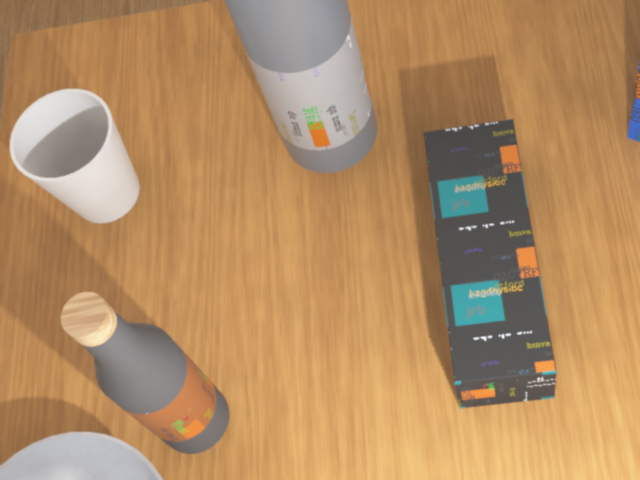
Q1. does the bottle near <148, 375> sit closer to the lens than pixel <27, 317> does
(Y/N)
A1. Y

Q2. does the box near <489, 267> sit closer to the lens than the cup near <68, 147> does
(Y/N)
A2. Y

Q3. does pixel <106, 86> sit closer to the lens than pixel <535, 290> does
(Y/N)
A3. N

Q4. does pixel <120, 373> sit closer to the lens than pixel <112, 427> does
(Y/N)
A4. Y

